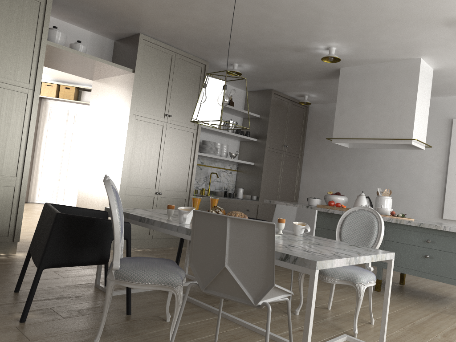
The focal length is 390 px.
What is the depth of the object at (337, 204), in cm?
428.0
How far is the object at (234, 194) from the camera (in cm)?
599.7
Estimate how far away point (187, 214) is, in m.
2.377
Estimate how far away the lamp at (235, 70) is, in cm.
501.4
